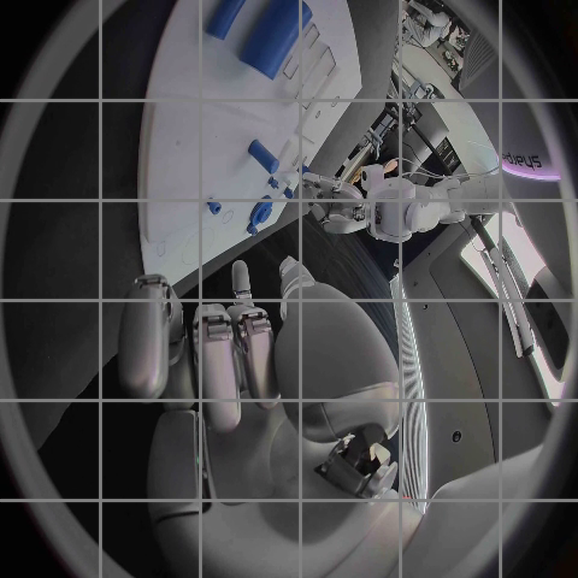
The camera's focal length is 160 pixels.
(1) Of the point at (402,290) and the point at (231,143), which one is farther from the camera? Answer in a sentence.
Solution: Checking the point at (231,143) against the point at (402,290), the farther from the camera turns out to be the point at (402,290).
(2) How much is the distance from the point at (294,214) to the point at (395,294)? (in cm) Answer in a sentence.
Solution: The distance separating the point at (294,214) and the point at (395,294) is roughly 257.0 centimeters.
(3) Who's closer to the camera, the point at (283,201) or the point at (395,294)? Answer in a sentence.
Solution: For the point at (283,201) versus the point at (395,294), closer to the camera is the point at (283,201).
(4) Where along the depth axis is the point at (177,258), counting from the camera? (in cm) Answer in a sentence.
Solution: From where the picture was taken, the point at (177,258) is about 19.9 centimeters away.
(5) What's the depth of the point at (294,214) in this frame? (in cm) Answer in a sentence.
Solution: In this image, the depth of the point at (294,214) is roughly 62.3 centimeters.
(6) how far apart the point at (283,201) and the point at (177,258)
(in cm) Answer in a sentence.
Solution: The real-world distance between the point at (283,201) and the point at (177,258) is approximately 30.0 centimeters.
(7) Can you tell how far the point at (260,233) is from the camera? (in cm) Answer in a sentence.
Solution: From the viewpoint of this photo, the point at (260,233) is 45.8 centimeters away.
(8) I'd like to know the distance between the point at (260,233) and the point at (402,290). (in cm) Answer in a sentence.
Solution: The Euclidean distance from the point at (260,233) to the point at (402,290) measures 269.4 centimeters.
